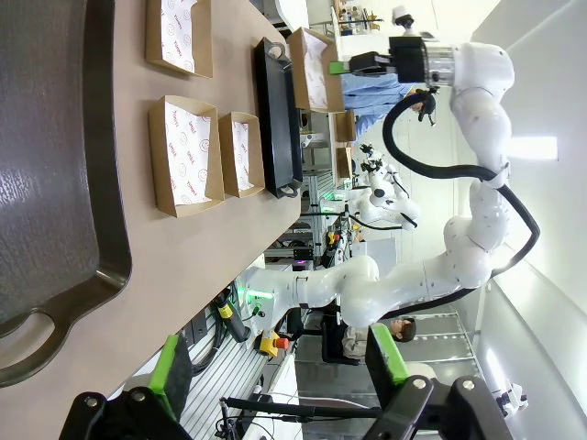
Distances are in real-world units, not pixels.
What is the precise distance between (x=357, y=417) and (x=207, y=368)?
369 mm

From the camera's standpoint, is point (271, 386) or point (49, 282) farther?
point (271, 386)

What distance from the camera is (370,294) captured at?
0.891 m

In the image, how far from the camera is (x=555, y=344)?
6.290 ft

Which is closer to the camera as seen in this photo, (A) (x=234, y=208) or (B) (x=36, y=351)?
(B) (x=36, y=351)

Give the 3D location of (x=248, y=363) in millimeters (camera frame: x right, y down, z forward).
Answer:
(-123, 429, 979)

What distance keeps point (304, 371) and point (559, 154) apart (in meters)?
3.847

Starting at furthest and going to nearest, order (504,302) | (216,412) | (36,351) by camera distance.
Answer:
(504,302) > (216,412) > (36,351)

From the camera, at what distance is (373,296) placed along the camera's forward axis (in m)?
0.883

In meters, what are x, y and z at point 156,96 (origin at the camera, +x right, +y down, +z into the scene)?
(-0.168, -0.166, 0.381)

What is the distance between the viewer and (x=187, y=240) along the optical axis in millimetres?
453

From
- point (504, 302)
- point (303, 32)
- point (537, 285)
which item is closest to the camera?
point (303, 32)

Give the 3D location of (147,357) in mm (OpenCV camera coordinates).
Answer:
(-164, 152, 345)

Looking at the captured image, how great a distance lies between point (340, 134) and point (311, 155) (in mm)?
332

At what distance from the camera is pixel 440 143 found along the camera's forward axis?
169.89 inches

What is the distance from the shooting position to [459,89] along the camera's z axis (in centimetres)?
50.2

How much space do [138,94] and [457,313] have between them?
5274 mm

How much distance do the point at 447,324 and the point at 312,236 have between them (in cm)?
319.4

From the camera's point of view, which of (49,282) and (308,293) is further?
(308,293)

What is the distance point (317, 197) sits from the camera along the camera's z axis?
2.384 m

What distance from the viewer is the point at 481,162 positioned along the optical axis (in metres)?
0.516

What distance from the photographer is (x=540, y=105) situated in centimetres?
222.8

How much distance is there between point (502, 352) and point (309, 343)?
2.557 m
